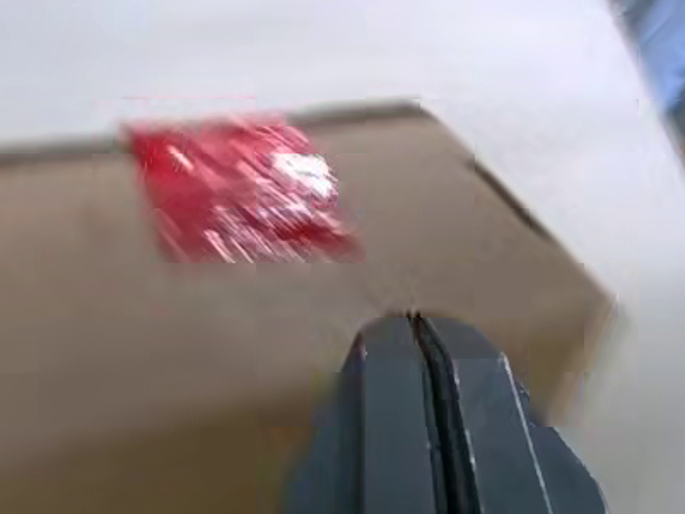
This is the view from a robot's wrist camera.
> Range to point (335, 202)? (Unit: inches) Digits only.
6.5
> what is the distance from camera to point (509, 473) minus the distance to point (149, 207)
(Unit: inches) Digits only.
-3.7
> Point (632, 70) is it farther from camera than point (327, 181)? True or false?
True.
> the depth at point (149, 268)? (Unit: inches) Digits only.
5.4
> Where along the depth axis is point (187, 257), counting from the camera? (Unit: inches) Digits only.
5.6
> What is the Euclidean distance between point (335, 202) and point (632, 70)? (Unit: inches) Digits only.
13.3
